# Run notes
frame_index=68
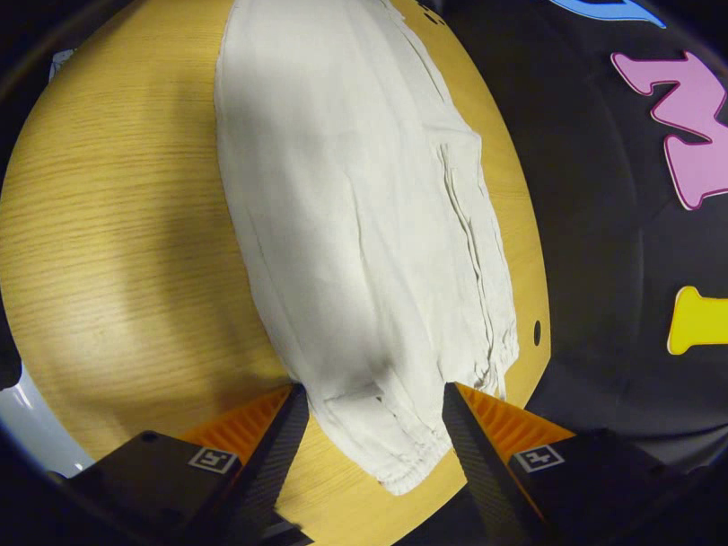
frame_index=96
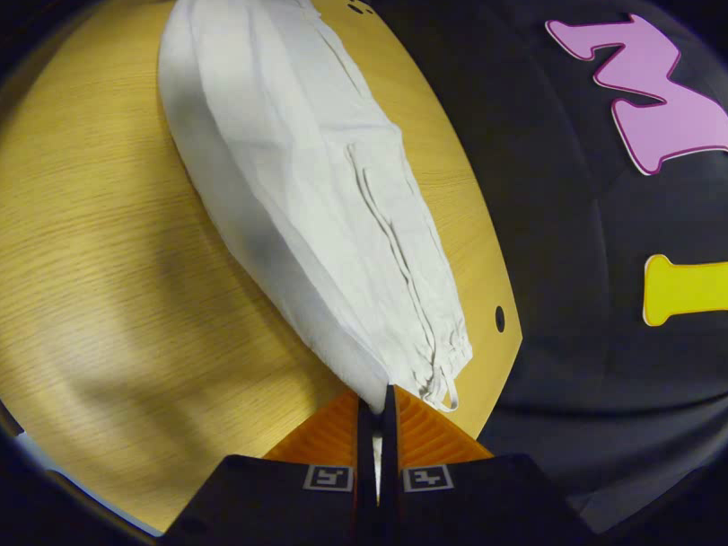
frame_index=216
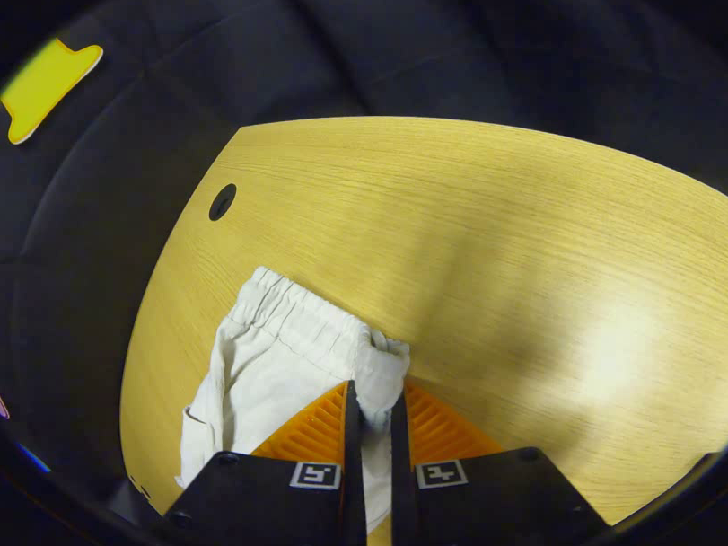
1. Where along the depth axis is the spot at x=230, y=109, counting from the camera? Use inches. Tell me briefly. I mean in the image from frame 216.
About 15.1 inches.
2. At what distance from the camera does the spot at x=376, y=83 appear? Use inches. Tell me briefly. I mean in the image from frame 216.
Roughly 16.2 inches.
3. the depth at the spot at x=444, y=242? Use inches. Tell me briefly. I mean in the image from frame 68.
10.0 inches or so.
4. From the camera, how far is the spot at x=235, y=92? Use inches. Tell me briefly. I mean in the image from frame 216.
Somewhere near 14.3 inches.
